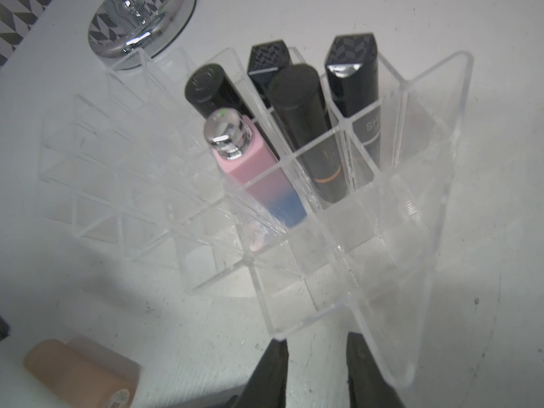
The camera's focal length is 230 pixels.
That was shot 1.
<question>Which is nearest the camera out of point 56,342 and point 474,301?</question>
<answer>point 474,301</answer>
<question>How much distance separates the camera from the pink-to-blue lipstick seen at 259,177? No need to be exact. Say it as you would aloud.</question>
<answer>ninety-eight millimetres</answer>
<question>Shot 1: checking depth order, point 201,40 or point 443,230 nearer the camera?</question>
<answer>point 443,230</answer>
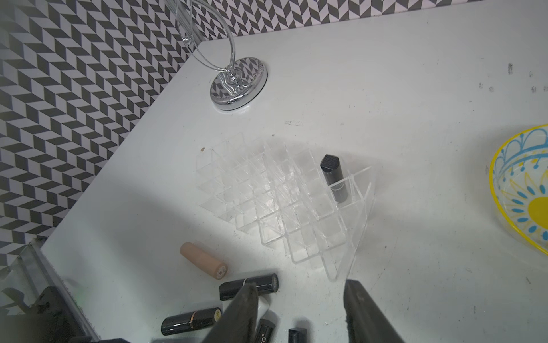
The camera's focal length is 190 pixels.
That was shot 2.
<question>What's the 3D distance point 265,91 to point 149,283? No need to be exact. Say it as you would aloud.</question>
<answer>three hundred ninety-four millimetres</answer>
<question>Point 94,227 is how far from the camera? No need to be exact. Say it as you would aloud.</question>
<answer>four hundred five millimetres</answer>
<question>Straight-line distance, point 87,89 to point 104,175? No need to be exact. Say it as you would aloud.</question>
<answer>two hundred thirteen millimetres</answer>
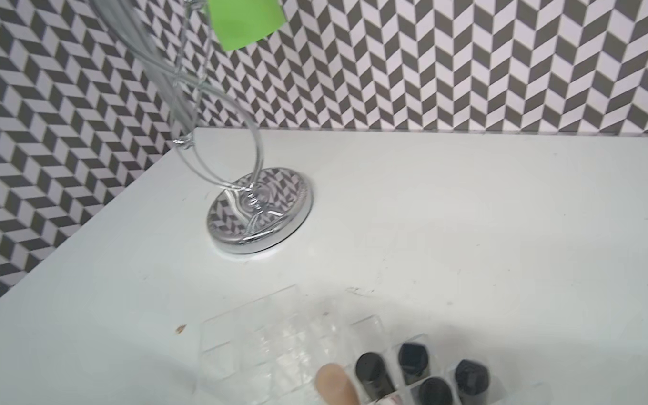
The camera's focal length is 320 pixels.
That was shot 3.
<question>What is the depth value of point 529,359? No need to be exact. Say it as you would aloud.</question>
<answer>two hundred thirty-two millimetres</answer>
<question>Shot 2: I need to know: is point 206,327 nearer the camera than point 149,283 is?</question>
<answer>yep</answer>
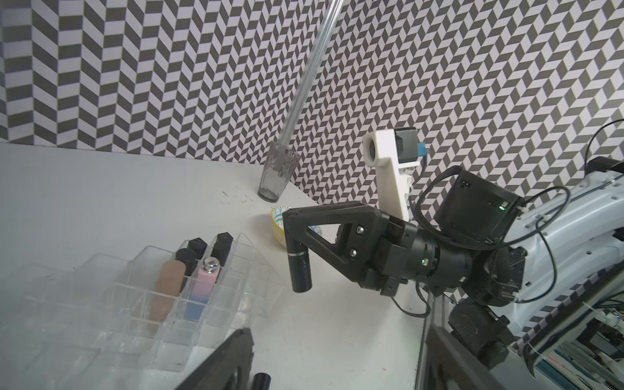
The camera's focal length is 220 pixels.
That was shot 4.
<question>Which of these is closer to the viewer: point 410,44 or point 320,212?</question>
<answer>point 320,212</answer>
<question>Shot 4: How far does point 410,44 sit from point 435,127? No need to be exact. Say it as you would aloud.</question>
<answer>two hundred thirty-eight millimetres</answer>
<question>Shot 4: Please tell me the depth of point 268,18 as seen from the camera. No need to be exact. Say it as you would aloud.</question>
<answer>five hundred ninety millimetres</answer>
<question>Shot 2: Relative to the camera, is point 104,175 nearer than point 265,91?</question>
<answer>nope</answer>
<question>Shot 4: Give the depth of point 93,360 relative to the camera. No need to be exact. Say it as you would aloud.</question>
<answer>two hundred three millimetres</answer>
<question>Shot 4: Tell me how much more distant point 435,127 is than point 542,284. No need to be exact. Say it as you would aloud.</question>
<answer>three hundred nineteen millimetres</answer>
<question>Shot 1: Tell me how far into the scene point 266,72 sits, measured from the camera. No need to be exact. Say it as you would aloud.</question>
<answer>ninety-nine millimetres</answer>
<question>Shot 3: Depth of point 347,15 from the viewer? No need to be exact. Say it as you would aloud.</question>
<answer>four hundred seventy-nine millimetres</answer>
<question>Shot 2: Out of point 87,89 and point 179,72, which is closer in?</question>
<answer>point 87,89</answer>
